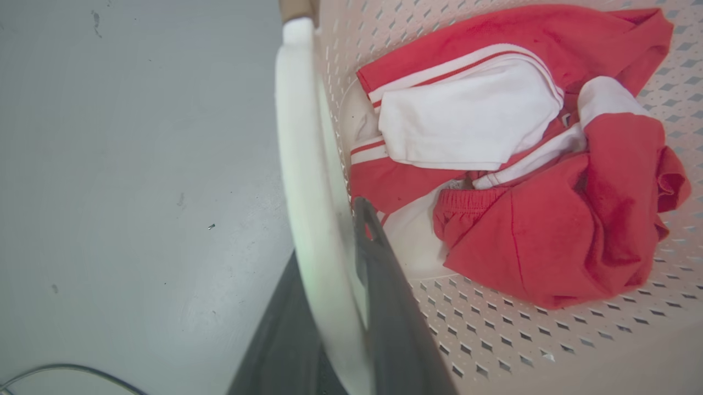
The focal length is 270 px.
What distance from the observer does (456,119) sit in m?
0.211

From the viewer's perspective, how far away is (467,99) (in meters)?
0.209

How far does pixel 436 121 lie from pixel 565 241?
13.4 cm

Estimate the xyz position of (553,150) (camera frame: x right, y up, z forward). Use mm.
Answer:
(168, 32, 218)

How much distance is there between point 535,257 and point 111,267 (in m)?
0.466

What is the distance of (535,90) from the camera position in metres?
0.207

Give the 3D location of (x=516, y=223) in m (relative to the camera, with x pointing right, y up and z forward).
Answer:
(0.130, -0.027, 0.209)

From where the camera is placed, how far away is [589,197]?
20.7cm

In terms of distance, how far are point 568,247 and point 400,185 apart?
13.6cm

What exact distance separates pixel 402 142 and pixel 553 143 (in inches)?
4.89

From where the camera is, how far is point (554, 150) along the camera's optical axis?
0.218 meters

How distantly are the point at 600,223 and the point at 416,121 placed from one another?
16.2 centimetres

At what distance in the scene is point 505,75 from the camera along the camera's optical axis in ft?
0.671

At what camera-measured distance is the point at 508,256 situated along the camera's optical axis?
210 mm

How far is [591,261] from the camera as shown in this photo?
198 mm

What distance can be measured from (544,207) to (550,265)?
4.4 centimetres

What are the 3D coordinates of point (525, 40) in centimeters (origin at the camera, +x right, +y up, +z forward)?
(14.4, 12.3, 21.4)

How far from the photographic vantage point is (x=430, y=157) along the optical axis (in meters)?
0.216
